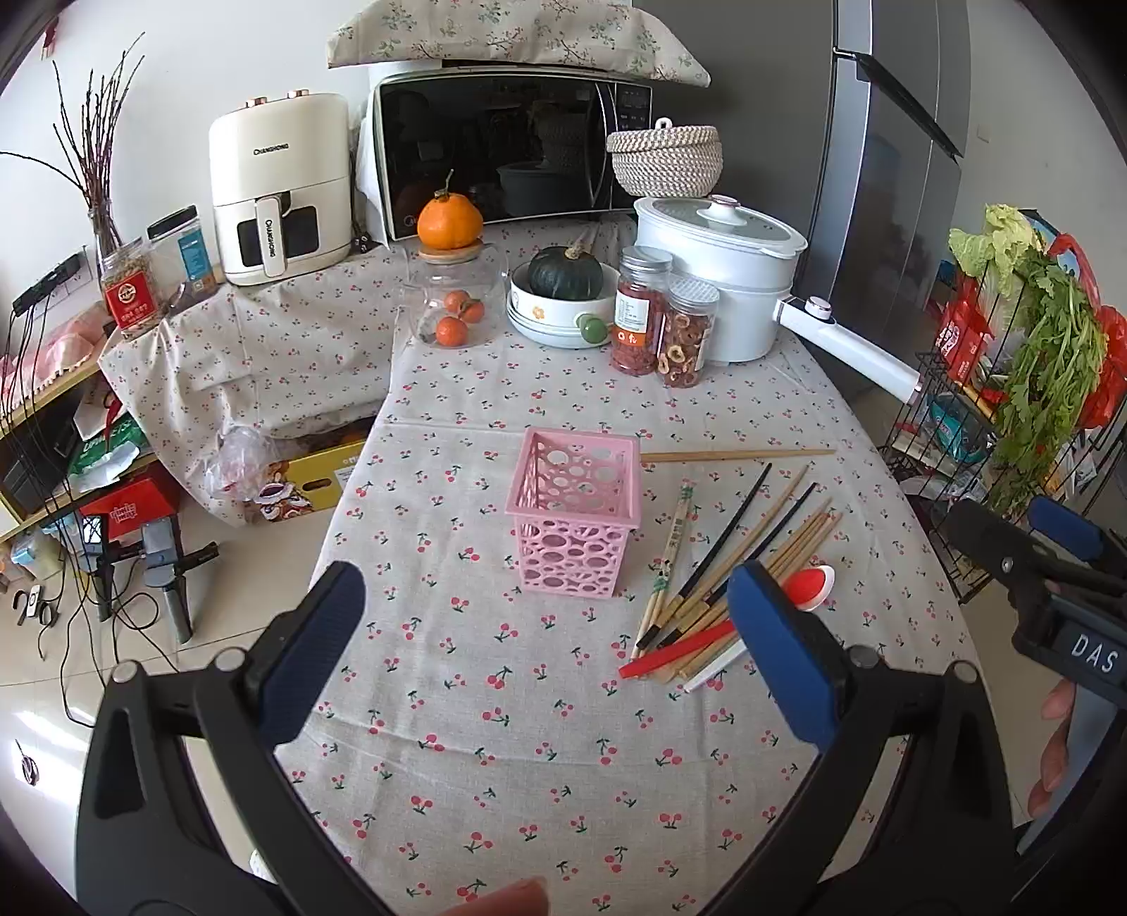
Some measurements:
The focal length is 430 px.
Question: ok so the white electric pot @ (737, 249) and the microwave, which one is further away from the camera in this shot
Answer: the microwave

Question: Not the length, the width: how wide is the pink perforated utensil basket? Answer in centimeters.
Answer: ~7.6 cm

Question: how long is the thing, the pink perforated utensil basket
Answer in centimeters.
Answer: ~11.6 cm

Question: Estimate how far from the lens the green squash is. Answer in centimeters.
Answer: ~50.7 cm

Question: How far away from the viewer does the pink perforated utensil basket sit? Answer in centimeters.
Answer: ~25.5 cm

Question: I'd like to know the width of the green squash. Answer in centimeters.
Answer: ~9.5 cm

